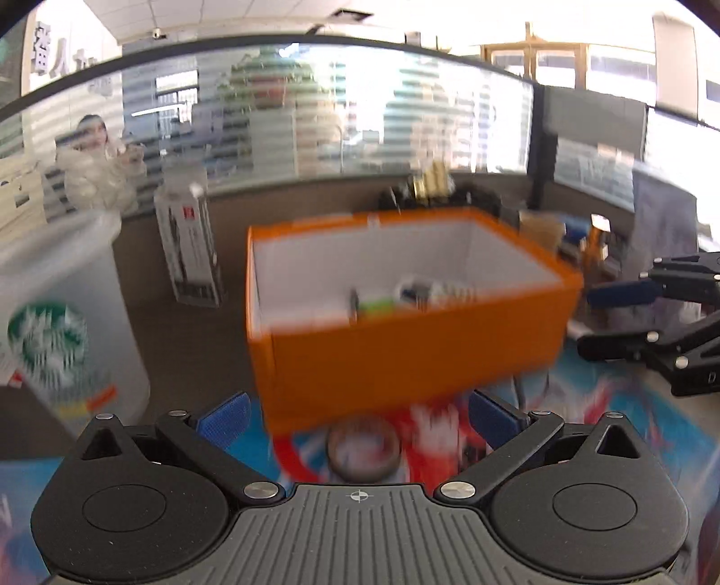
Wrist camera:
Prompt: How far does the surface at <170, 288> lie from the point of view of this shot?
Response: The camera is 0.424 metres from the surface at <170, 288>.

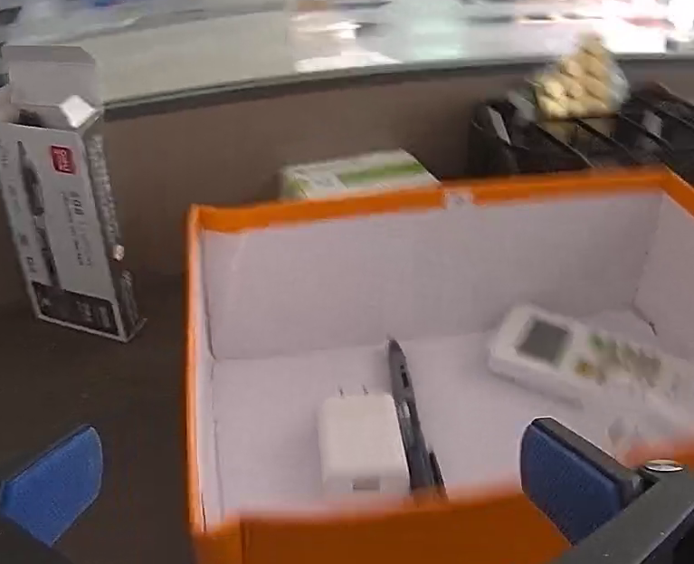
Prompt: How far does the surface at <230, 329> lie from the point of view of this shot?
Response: The camera is 0.382 metres from the surface at <230, 329>.

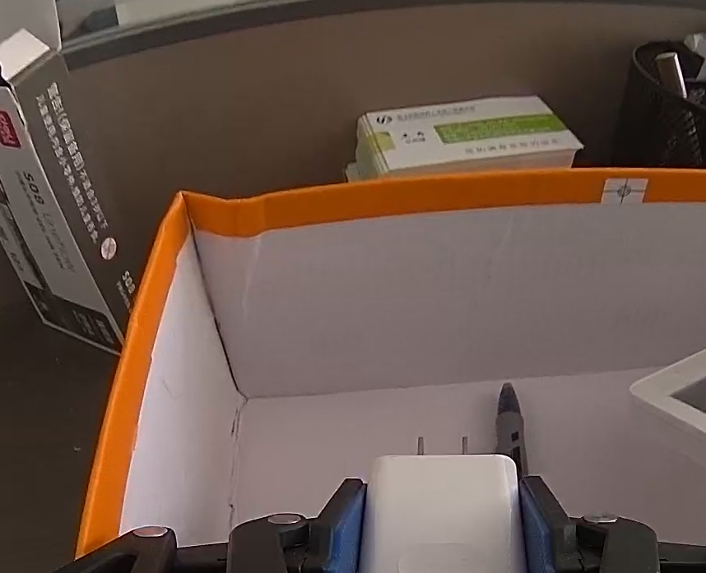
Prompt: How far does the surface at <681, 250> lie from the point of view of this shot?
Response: The camera is 0.195 metres from the surface at <681, 250>.

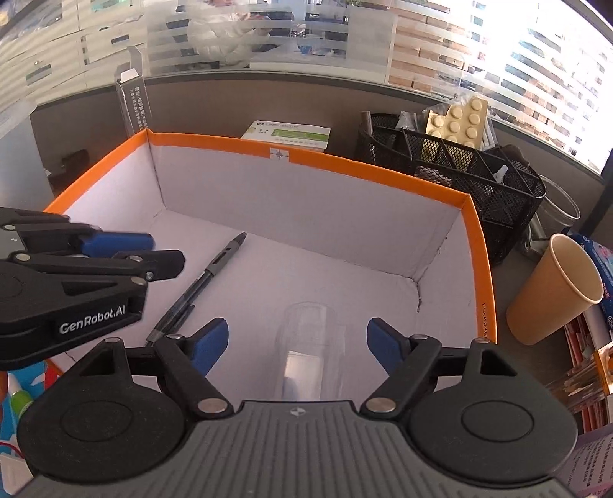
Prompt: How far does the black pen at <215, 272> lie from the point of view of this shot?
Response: The camera is 0.238 metres from the black pen at <215, 272>.

